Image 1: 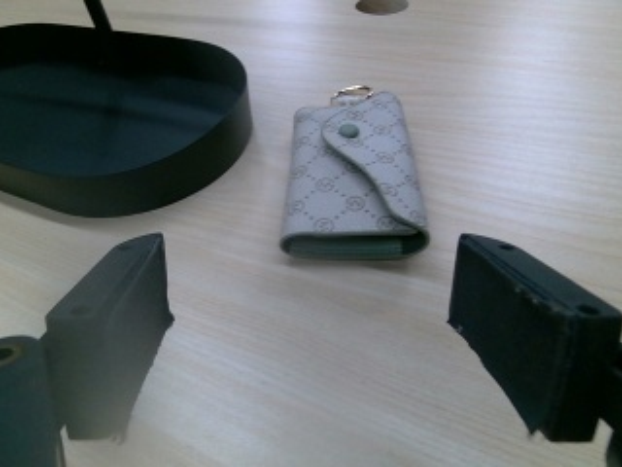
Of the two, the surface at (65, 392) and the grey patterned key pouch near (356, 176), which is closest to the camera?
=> surface at (65, 392)
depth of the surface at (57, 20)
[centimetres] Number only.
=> 42.7
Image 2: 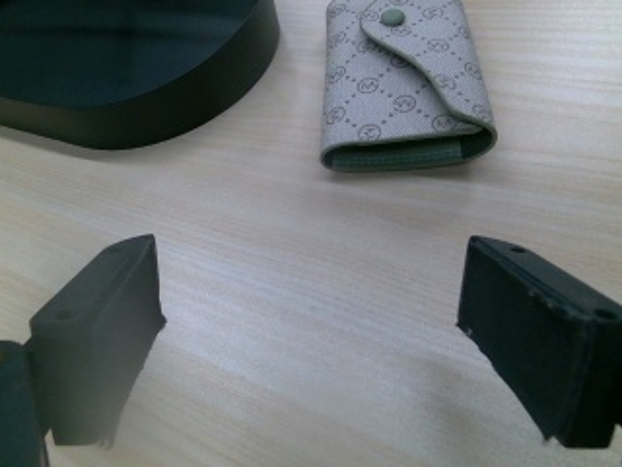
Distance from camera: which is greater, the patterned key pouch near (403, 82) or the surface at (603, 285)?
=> patterned key pouch near (403, 82)
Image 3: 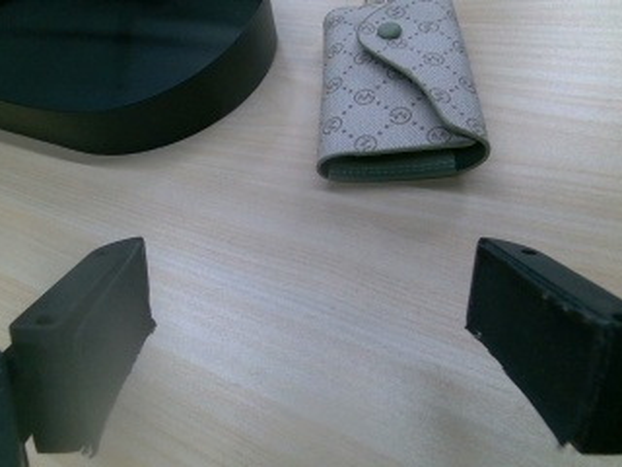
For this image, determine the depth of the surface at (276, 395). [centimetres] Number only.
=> 13.8
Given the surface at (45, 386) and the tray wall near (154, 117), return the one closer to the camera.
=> surface at (45, 386)
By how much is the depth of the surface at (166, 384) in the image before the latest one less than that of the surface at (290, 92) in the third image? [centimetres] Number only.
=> 7.6
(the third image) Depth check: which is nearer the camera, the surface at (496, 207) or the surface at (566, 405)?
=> surface at (566, 405)
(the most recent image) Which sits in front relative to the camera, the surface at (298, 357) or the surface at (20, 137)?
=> surface at (298, 357)
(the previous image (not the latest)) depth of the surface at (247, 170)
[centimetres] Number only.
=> 18.9
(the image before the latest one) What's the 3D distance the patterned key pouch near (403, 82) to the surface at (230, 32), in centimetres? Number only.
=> 12.6
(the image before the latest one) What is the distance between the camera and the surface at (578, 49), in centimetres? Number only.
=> 19.7
